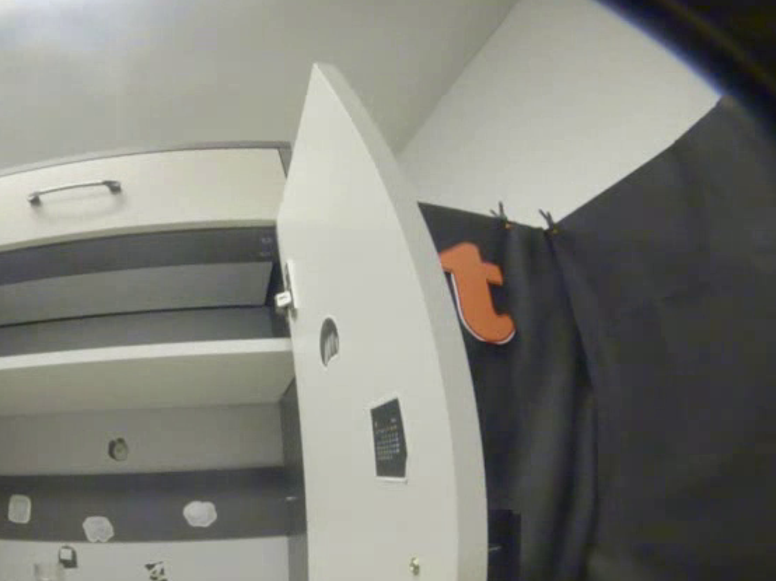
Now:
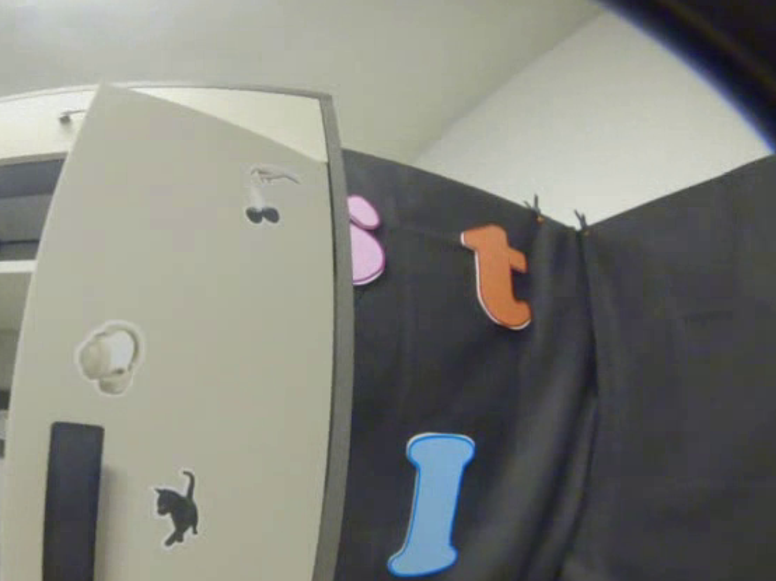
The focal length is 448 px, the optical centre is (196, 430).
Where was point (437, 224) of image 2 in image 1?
hidden
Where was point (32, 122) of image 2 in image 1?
[4, 206]
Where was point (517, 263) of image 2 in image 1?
[493, 276]
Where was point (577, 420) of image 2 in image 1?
[577, 420]
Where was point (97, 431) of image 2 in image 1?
moved
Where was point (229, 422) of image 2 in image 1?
moved
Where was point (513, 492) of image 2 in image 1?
[526, 501]
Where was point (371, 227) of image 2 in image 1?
hidden
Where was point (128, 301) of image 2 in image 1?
moved
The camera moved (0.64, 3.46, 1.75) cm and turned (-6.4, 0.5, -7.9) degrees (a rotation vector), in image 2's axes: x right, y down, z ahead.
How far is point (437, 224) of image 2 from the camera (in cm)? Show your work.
Match in image 1: hidden, so can't triangulate
Depth by eye ≈ 78.8 cm
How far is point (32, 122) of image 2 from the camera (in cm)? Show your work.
Match in image 1: (4, 206)
Lens distortion: too large to triangulate
Depth by eye ≈ 40.3 cm
